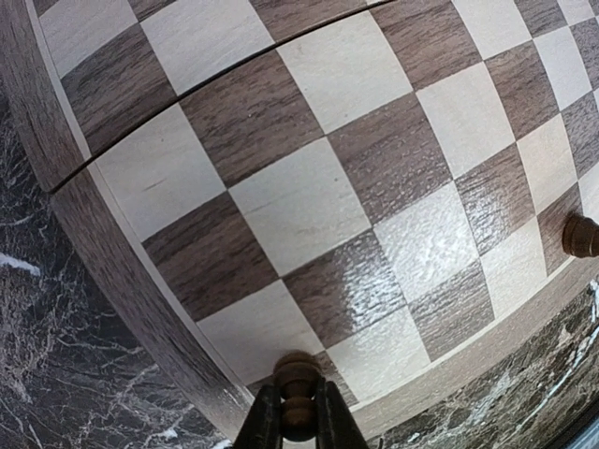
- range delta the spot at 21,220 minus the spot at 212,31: 1.2 inches
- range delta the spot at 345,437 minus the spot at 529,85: -1.0 inches
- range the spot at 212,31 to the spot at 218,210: 2.0 inches
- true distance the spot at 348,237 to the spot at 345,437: 2.1 inches
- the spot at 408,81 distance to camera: 3.3 inches
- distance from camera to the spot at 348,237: 3.6 inches
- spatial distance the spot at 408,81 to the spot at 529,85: 2.0 inches
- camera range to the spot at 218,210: 3.4 inches
